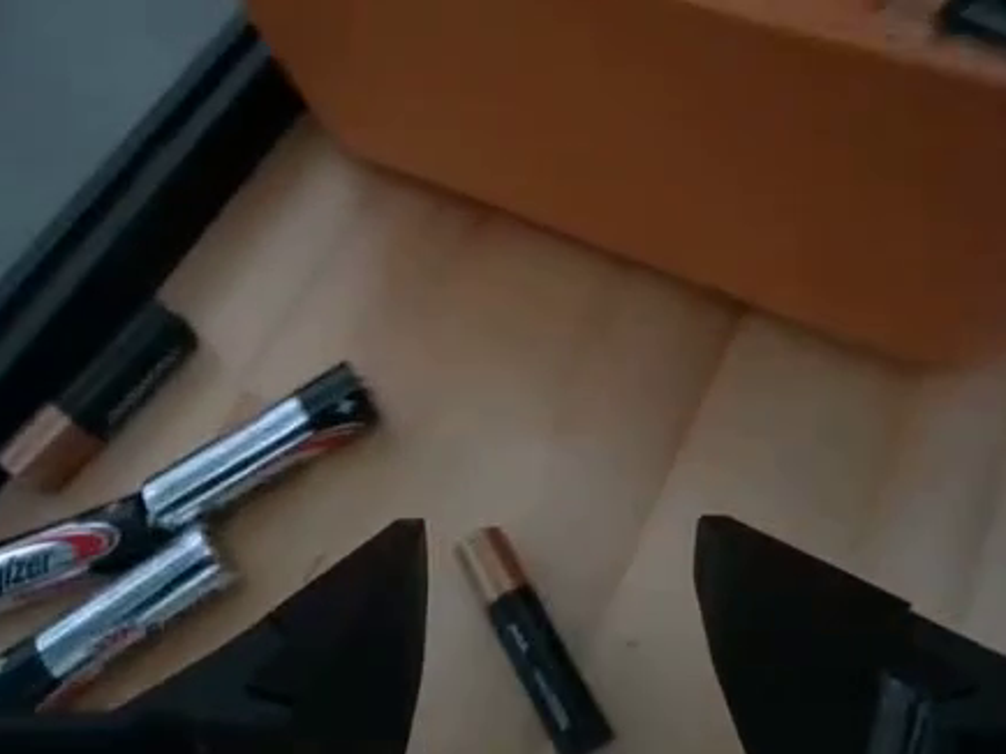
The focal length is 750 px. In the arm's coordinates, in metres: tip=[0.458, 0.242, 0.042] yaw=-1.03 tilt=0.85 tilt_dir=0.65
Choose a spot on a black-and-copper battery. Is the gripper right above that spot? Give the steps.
Black-and-copper battery: pixel (574, 720)
Where the gripper would land: (561, 610)
Gap right in the picture ≈ 0.001 m
Gap up in the picture ≈ -0.019 m
Picture right, in the arm's axes = (cos(yaw), sin(yaw)) = (cos(-1.03), sin(-1.03)) = (0.515, -0.857)
Picture up, in the arm's axes = (-sin(yaw), cos(yaw)) = (0.857, 0.515)
Move = gap right × picture right + gap up × picture up = 0.001 × (0.515, -0.857) + (-0.019) × (0.857, 0.515) = (-0.016, -0.011) m
Goal = tip + move = (0.458, 0.242) + (-0.016, -0.011) = (0.442, 0.231) m
Distance to move = √((-0.016)² + (-0.011)²) = 0.019 m
Lined up (within 0.02 m)? 0.019 < 0.02, so yes
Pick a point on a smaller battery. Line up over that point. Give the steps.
Smaller battery: pixel (58, 658)
Where the gripper would land: (561, 610)
Gap right in the picture ≈ -0.092 m
Gap up in the picture ≈ -0.009 m
Picture right, in the arm's axes = (cos(yaw), sin(yaw)) = (cos(-1.03), sin(-1.03)) = (0.515, -0.857)
Picture up, in the arm's axes = (-sin(yaw), cos(yaw)) = (0.857, 0.515)
Move = gap right × picture right + gap up × picture up = -0.092 × (0.515, -0.857) + (-0.009) × (0.857, 0.515) = (-0.055, 0.074) m
Goal = tip + move = (0.458, 0.242) + (-0.055, 0.074) = (0.403, 0.316) m
Distance to move = √((-0.055)² + 0.074²) = 0.092 m
Lined up to begin with (within 0.02 m)? 0.092 ≥ 0.02, so no
